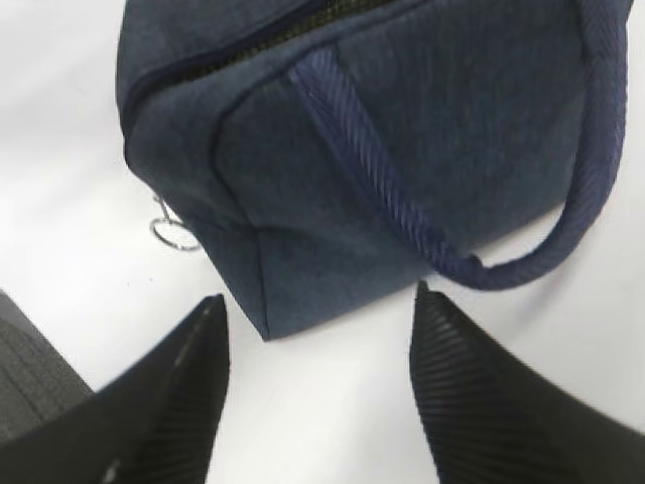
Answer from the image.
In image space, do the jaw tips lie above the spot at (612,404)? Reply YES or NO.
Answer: YES.
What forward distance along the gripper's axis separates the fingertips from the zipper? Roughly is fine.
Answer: About 8cm.
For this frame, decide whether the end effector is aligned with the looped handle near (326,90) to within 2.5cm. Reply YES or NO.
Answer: NO.
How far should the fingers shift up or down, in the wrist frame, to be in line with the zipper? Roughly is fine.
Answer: Up: 5cm.
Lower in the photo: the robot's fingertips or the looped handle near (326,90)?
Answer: The robot's fingertips.
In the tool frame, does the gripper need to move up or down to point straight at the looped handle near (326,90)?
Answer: Up.
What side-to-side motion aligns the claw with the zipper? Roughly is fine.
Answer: Left: 4cm.
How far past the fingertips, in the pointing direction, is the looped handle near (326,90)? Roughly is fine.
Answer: About 6cm.
